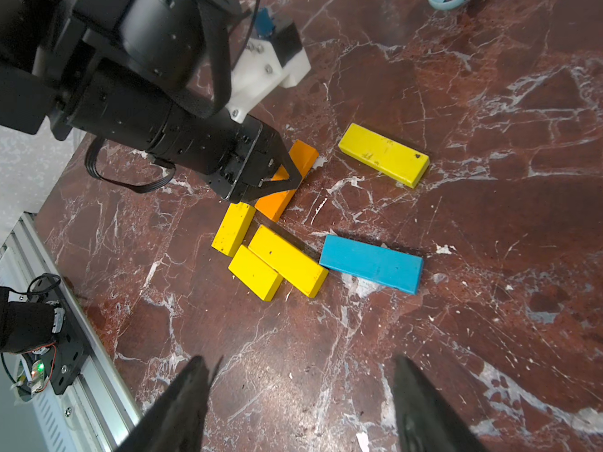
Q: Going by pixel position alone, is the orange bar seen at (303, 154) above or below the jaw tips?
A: above
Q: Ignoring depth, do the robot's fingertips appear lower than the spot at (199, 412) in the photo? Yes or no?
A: no
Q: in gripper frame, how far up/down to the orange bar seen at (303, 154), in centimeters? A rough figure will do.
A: down 3 centimeters
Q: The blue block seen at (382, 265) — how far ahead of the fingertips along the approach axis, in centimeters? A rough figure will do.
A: roughly 15 centimeters
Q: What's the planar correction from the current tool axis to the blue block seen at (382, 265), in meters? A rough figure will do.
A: right 0.07 meters, then down 0.09 meters
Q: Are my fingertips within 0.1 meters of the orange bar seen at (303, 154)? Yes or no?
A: no
